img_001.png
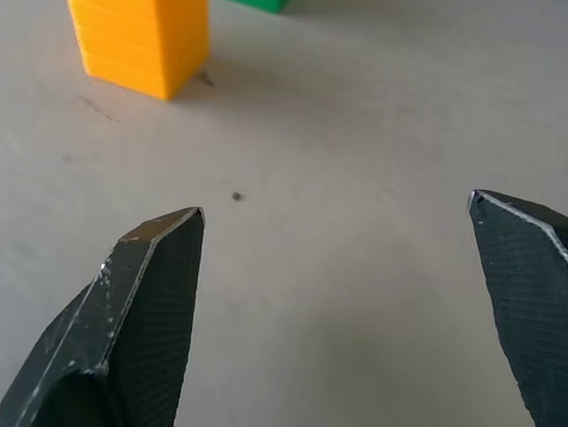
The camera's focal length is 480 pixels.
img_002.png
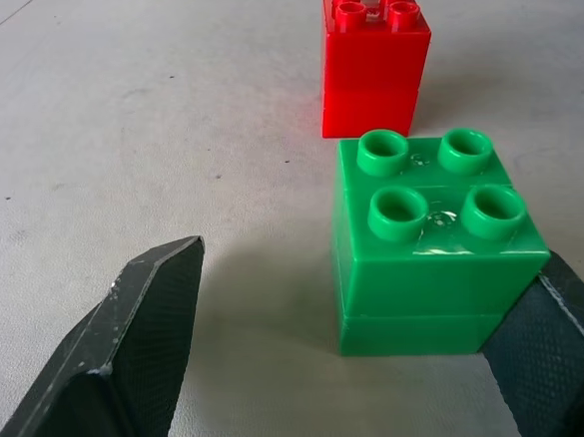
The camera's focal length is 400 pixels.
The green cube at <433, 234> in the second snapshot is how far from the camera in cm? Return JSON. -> {"result_cm": 7.0}
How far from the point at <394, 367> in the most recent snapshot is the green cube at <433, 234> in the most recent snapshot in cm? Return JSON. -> {"result_cm": 3.7}
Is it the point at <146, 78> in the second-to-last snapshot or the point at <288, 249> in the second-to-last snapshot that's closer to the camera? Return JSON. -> {"result": "point at <288, 249> in the second-to-last snapshot"}
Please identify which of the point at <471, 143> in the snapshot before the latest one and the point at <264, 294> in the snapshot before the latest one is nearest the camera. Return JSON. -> {"result": "point at <264, 294> in the snapshot before the latest one"}
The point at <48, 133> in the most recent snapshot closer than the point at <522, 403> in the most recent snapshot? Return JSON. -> {"result": false}
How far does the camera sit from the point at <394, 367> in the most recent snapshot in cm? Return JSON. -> {"result_cm": 8.9}
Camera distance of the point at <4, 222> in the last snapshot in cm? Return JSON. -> {"result_cm": 12.0}
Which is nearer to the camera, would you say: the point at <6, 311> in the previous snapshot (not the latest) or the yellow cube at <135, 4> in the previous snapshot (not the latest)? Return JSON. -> {"result": "point at <6, 311> in the previous snapshot (not the latest)"}
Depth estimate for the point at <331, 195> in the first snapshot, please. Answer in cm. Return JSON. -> {"result_cm": 14.8}
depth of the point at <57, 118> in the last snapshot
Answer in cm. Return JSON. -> {"result_cm": 15.8}
